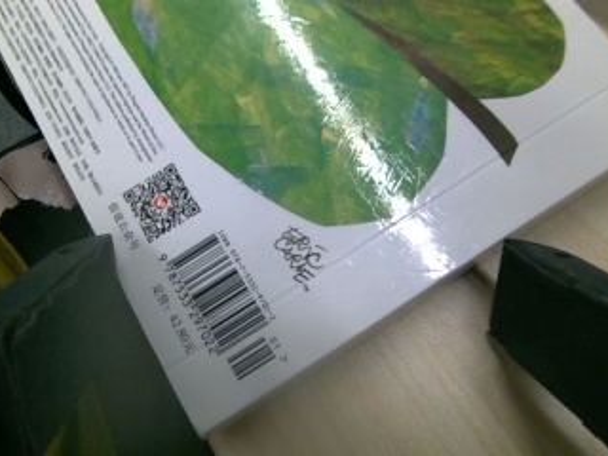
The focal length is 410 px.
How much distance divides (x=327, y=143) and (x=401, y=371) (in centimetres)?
6.1

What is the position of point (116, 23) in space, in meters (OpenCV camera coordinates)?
(-0.058, -0.063, 0.123)

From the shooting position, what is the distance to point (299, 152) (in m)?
0.110

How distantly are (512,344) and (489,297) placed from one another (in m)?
0.015

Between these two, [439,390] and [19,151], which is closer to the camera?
[439,390]

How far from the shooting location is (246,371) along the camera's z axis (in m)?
0.095

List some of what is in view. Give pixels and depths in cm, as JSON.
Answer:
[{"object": "book", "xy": [265, 179], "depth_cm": 10.8}]

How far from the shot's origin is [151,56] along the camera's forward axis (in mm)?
119

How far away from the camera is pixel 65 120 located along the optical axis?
4.58 inches

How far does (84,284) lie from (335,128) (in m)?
0.072

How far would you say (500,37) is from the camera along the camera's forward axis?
0.117 m

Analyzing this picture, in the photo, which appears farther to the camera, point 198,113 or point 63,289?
point 198,113

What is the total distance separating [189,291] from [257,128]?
1.87 inches

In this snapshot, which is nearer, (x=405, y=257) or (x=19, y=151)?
(x=405, y=257)

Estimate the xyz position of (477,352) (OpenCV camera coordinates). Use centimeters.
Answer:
(4.2, 3.0, 10.3)

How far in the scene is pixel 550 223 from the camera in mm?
105

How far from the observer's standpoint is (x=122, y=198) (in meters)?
0.109

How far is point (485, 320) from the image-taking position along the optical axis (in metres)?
0.106
